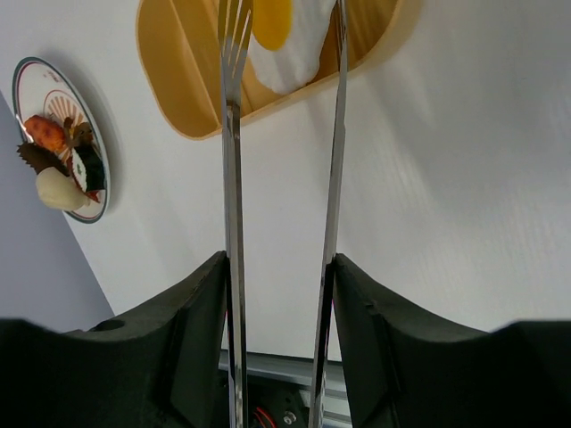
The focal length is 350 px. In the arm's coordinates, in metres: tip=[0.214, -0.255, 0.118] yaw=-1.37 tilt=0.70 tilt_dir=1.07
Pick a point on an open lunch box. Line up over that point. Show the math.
Open lunch box: pixel (174, 85)
Going straight down, the gripper lands at: (371, 190)
Offset right in the image ~ -0.155 m
Offset up in the image ~ 0.060 m
Image right, in the arm's axes = (cos(yaw), sin(yaw)) = (cos(-1.37), sin(-1.37)) = (0.199, -0.980)
Image up, in the arm's axes = (-sin(yaw), cos(yaw)) = (0.980, 0.199)
Move = offset right * image right + offset up * image up = -0.155 * (0.199, -0.980) + 0.060 * (0.980, 0.199) = (0.028, 0.164) m
Target = tip + move = (0.214, -0.255) + (0.028, 0.164) = (0.242, -0.091) m
Distance to move = sqrt(0.028**2 + 0.164**2) = 0.166 m
Lined up before the move (within 0.02 m)? 0.166 >= 0.02, so no
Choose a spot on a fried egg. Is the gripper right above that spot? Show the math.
Fried egg: pixel (290, 45)
Going straight down, the gripper lands at: (371, 190)
Offset right in the image ~ -0.058 m
Offset up in the image ~ 0.087 m
Image right, in the arm's axes = (cos(yaw), sin(yaw)) = (cos(-1.37), sin(-1.37)) = (0.199, -0.980)
Image up, in the arm's axes = (-sin(yaw), cos(yaw)) = (0.980, 0.199)
Move = offset right * image right + offset up * image up = -0.058 * (0.199, -0.980) + 0.087 * (0.980, 0.199) = (0.074, 0.074) m
Target = tip + move = (0.214, -0.255) + (0.074, 0.074) = (0.288, -0.181) m
Distance to move = sqrt(0.074**2 + 0.074**2) = 0.105 m
Lined up (within 0.02 m)? 0.105 >= 0.02, so no
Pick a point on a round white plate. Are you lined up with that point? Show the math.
Round white plate: pixel (31, 75)
Going straight down, the gripper lands at: (371, 190)
Offset right in the image ~ -0.419 m
Offset up in the image ~ 0.059 m
Image right, in the arm's axes = (cos(yaw), sin(yaw)) = (cos(-1.37), sin(-1.37)) = (0.199, -0.980)
Image up, in the arm's axes = (-sin(yaw), cos(yaw)) = (0.980, 0.199)
Move = offset right * image right + offset up * image up = -0.419 * (0.199, -0.980) + 0.059 * (0.980, 0.199) = (-0.026, 0.422) m
Target = tip + move = (0.214, -0.255) + (-0.026, 0.422) = (0.188, 0.167) m
Distance to move = sqrt((-0.026)**2 + 0.422**2) = 0.423 m
Lined up (within 0.02 m)? 0.423 >= 0.02, so no
